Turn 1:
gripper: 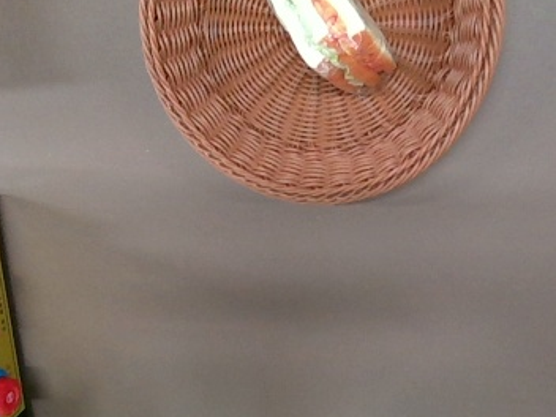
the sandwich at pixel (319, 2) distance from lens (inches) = 17.6
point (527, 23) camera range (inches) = 20.2
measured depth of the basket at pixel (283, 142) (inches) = 22.5
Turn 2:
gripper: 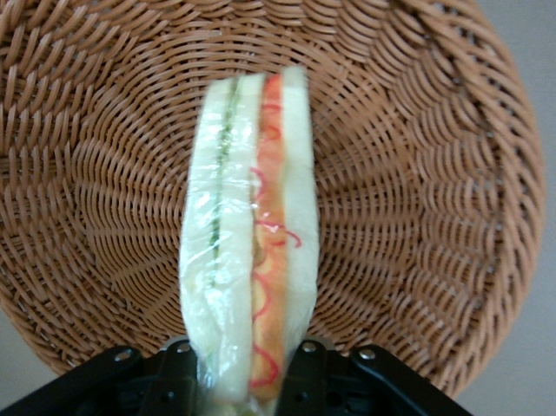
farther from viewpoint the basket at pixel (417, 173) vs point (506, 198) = basket at pixel (417, 173)
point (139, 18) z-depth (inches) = 6.7
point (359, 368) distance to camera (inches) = 4.2
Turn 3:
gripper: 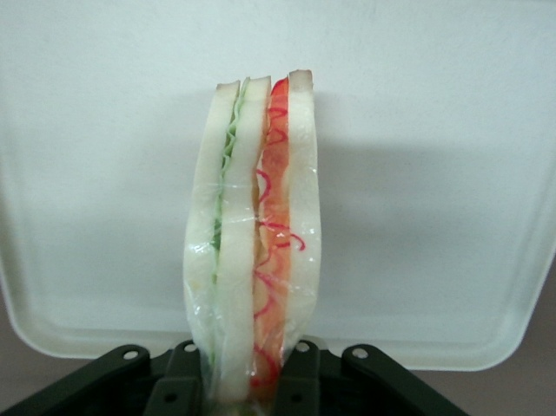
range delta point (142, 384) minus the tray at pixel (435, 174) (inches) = -4.5
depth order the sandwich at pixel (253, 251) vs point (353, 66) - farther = point (353, 66)
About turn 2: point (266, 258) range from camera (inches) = 4.7
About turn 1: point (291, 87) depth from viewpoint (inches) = 22.1
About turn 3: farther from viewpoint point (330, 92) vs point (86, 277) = point (86, 277)
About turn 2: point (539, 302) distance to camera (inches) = 8.1
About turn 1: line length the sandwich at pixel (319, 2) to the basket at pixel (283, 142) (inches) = 6.0
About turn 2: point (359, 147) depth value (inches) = 7.2
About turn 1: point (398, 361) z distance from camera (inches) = 24.3
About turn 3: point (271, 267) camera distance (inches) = 4.5
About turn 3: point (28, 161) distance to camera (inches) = 8.4
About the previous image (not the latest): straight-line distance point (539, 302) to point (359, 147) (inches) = 5.8
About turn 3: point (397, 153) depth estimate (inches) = 8.5
